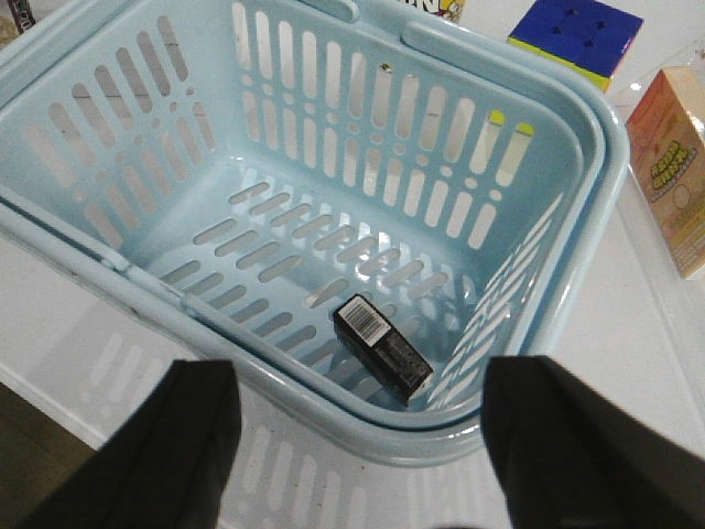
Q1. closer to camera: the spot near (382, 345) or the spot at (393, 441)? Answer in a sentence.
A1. Of the spot near (382, 345) and the spot at (393, 441), the shallower in depth is the spot at (393, 441).

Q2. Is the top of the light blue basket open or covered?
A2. The top of the basket is open.

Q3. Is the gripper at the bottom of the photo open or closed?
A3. The gripper is open, with a gap between its two dark fingers.

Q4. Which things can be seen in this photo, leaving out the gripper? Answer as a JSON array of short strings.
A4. ["light blue plastic basket", "small black box with a barcode label", "blue and yellow item", "orange-brown box", "white table surface"]

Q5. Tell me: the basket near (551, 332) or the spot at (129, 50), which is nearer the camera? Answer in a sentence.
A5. When the basket near (551, 332) and the spot at (129, 50) are compared by distance to the camera, the closer is the basket near (551, 332).

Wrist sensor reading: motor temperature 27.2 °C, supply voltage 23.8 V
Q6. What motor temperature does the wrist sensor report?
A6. 27.2 °C

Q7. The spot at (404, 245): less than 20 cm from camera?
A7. No.

